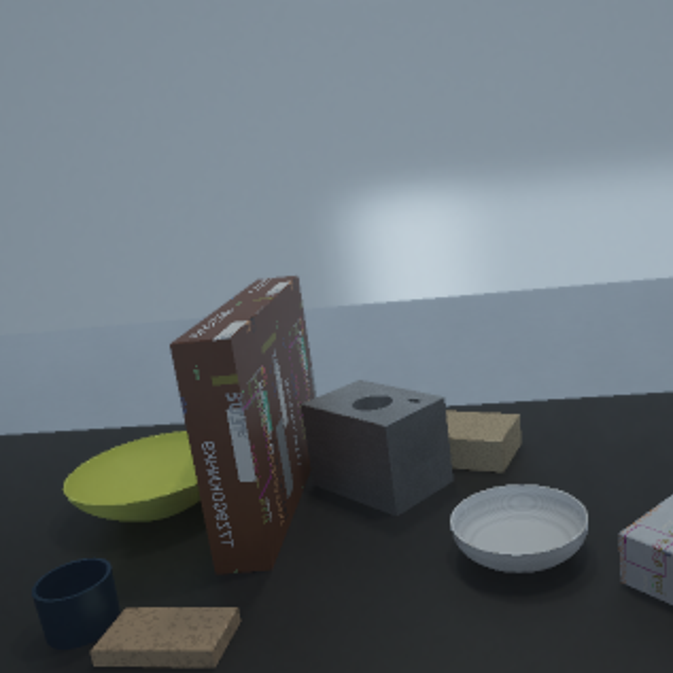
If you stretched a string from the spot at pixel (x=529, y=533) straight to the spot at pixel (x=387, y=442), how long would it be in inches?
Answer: roughly 4.7 inches
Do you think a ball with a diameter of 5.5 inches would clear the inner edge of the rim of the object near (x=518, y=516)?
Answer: no
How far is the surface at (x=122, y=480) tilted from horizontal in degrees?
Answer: roughly 36 degrees
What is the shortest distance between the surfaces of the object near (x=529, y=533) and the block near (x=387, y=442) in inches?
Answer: roughly 2.3 inches
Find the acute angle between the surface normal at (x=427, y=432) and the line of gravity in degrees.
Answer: roughly 90 degrees
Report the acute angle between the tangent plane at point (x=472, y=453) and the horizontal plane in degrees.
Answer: roughly 90 degrees
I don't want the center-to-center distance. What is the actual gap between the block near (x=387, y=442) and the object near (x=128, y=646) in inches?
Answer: roughly 5.7 inches
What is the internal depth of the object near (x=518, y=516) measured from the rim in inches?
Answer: roughly 0.8 inches
